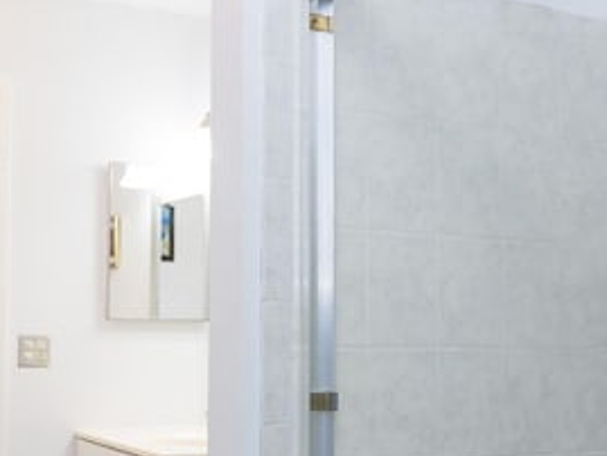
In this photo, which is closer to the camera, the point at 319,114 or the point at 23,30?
the point at 319,114

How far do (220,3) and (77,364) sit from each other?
1.76m

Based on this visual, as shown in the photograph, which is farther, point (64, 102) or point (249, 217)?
point (64, 102)

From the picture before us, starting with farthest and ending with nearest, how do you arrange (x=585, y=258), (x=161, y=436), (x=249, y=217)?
(x=161, y=436) > (x=585, y=258) > (x=249, y=217)

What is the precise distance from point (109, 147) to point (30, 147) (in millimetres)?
300

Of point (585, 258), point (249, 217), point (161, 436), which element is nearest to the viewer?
point (249, 217)

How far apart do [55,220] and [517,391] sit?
186 centimetres

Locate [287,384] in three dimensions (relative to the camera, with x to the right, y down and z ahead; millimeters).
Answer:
(-28, 271, 1450)

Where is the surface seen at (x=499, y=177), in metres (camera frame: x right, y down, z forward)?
(0.36, -0.09, 1.70)

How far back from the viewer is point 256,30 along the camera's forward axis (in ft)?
4.94

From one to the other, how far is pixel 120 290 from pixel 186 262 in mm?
274

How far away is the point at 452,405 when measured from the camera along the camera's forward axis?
1594mm

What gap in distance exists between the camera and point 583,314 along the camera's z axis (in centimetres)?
177

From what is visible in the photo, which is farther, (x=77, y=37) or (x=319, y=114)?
(x=77, y=37)

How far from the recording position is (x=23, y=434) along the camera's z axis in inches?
110

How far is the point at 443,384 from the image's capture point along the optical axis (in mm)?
1587

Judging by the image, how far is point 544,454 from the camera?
5.53 ft

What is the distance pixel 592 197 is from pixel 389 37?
54cm

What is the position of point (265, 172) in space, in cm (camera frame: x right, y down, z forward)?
(-7, -9, 147)

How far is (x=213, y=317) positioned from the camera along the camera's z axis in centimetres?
152

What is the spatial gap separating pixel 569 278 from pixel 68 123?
1927mm

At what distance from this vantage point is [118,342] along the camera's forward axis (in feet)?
9.91

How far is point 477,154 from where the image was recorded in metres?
1.67
